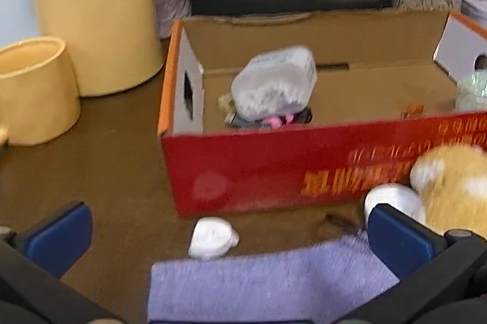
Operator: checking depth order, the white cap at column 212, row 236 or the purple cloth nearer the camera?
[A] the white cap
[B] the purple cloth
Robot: [B]
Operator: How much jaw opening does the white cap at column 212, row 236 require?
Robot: 2.9 centimeters.
